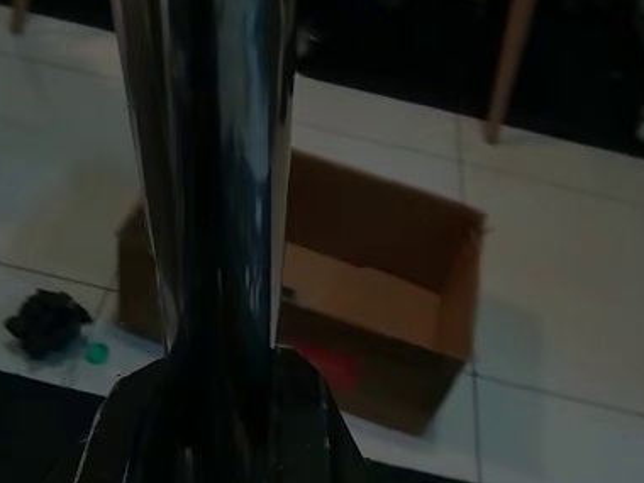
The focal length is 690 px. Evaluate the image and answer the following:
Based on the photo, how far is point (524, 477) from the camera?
2.752 ft

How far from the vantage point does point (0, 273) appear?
896 millimetres

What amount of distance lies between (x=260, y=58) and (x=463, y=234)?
90.6cm

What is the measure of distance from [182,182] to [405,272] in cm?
95.7

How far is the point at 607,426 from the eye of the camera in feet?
3.036

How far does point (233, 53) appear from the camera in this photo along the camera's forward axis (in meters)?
0.071

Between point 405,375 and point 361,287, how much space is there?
24.8cm

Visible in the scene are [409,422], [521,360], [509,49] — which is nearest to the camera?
[409,422]

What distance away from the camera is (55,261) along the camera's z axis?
3.054 feet

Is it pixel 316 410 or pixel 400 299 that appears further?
pixel 400 299

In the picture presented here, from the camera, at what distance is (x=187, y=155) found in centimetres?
7.6

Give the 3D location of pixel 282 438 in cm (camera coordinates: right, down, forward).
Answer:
(-0.5, 2.3, 7.7)

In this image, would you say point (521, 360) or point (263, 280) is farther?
point (521, 360)

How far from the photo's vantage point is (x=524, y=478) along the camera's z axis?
83.7cm

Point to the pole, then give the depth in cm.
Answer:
(214, 141), 7.5 cm

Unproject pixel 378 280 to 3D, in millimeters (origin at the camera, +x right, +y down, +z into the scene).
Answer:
(85, 60, 1024)

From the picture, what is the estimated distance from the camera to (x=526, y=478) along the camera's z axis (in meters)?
0.837
